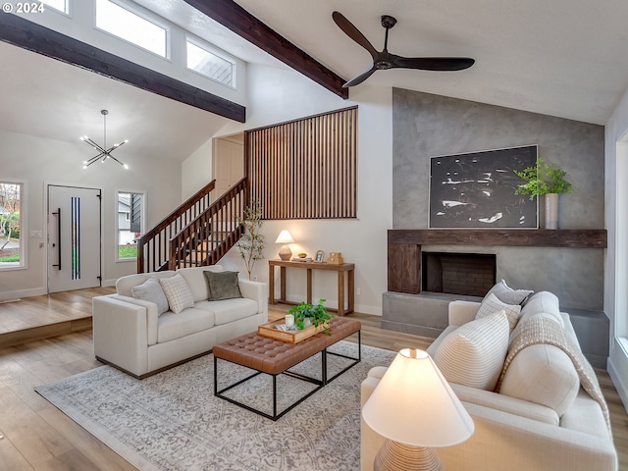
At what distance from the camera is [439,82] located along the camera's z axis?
4129mm

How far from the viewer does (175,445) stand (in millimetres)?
2242

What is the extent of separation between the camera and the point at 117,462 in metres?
2.09

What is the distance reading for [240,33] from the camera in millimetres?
3717

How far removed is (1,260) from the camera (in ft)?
19.1

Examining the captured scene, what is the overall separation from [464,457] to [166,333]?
2.82 m

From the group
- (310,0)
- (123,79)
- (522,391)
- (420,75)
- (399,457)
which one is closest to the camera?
(399,457)

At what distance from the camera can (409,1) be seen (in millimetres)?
2482

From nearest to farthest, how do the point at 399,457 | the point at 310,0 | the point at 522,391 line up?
1. the point at 399,457
2. the point at 522,391
3. the point at 310,0

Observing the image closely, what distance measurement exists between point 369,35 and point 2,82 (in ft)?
15.8

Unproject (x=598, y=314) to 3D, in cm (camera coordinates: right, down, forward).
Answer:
(292, 81, 365)

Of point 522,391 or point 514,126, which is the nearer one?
point 522,391

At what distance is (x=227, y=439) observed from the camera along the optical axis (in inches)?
91.1

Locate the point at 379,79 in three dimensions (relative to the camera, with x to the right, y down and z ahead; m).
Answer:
(0.87, -2.08, 4.74)

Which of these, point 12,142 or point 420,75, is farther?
point 12,142

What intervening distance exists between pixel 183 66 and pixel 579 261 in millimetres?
6214

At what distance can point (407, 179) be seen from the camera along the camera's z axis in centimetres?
509

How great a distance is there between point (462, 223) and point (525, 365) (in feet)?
10.9

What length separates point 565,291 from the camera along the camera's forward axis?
394cm

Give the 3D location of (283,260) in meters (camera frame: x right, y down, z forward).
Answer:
(-0.53, 0.43, 6.07)

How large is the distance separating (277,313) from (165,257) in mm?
2885

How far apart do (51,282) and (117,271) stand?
1.13m

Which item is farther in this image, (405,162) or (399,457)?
(405,162)
